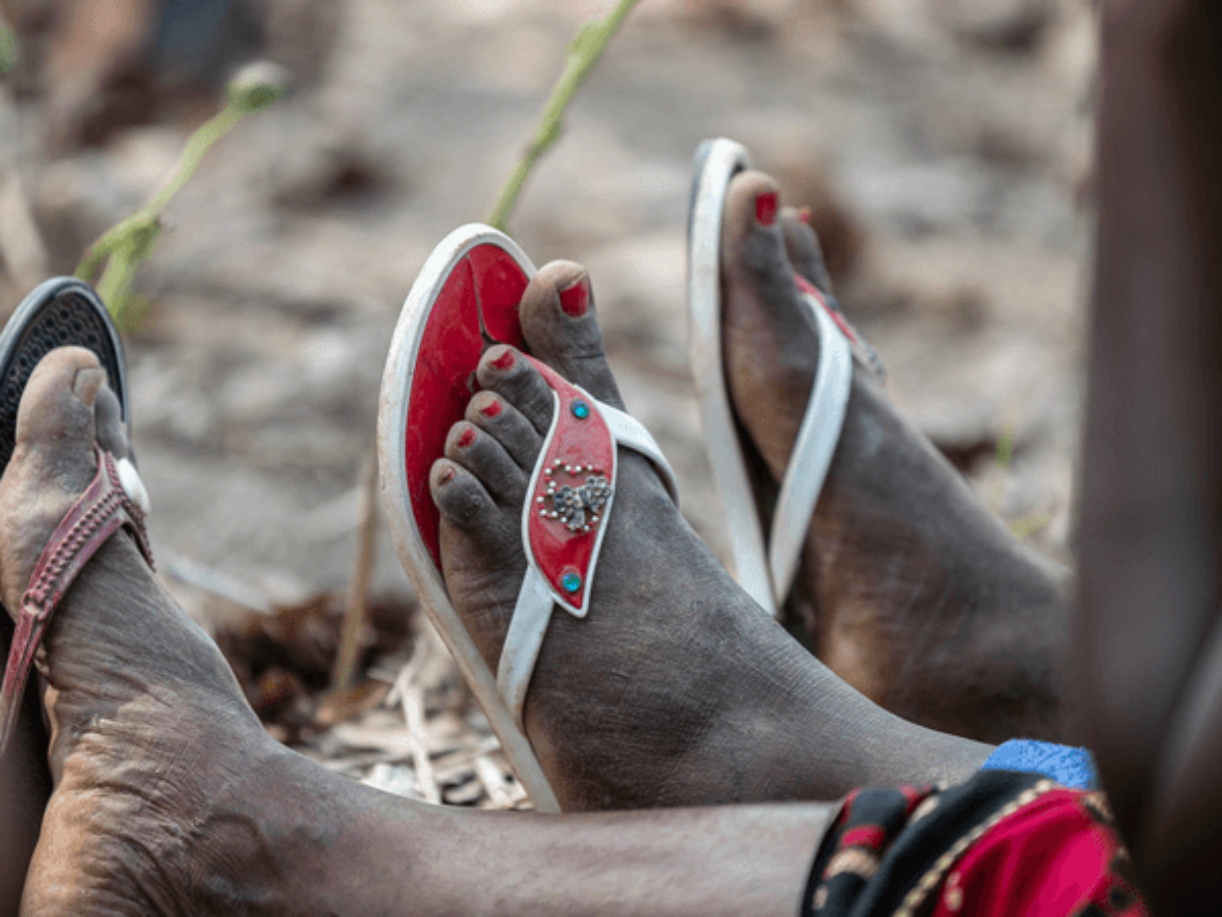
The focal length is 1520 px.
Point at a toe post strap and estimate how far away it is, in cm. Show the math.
Pixel: (567, 520)
Endpoints: (518, 724), (599, 402)
Apparent span = √((599 - 518)² + (724 - 402)²) = 332 px
Actual span ≈ 11.4 cm
Distance from the camera = focal length × actual span / apparent span = 1520 × 11.4 / 332 = 52.2 cm
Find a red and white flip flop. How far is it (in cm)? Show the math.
Pixel: (559, 477)
Endpoints: (461, 229), (550, 807)
Apparent span = √((550 - 461)² + (807 - 229)²) = 585 px
Actual span ≈ 20.2 cm
Distance from the camera = focal length × actual span / apparent span = 1520 × 20.2 / 585 = 52.5 cm
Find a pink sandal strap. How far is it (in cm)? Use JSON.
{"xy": [64, 571], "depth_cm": 49.3}
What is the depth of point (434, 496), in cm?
51.3
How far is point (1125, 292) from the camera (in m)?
0.375
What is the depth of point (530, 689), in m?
0.513
